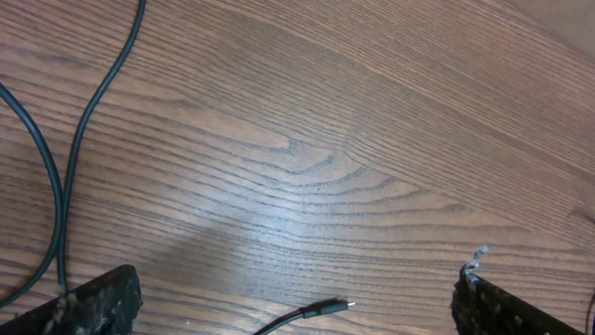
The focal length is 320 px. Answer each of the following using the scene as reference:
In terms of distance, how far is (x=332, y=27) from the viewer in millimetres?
289

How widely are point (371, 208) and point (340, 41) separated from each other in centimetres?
15.0

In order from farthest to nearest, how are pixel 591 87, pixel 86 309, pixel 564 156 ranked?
pixel 591 87
pixel 564 156
pixel 86 309

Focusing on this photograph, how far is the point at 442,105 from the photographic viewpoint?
0.32 metres

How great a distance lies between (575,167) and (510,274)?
172 millimetres

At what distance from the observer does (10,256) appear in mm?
185

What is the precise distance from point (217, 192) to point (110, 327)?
0.15m

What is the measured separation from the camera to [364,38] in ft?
0.98

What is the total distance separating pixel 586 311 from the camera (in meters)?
0.35

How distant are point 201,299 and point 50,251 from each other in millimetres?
94

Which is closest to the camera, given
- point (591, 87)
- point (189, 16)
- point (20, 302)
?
point (20, 302)

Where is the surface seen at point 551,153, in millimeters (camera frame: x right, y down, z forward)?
(295, -16, 369)

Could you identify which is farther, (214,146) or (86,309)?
(214,146)

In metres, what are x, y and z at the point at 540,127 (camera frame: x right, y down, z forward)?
(0.281, -0.046, 0.368)

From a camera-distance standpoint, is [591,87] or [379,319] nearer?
[379,319]

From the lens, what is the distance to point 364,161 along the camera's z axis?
0.916 ft

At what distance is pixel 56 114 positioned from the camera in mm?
204

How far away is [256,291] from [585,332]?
1.221ft

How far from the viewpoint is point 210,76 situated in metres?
0.24

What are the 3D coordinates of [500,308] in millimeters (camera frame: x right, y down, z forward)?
(47, 33, 73)

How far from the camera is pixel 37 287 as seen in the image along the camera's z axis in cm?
18.7

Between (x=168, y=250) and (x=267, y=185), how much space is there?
8.1 centimetres

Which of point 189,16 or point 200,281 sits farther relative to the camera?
point 189,16
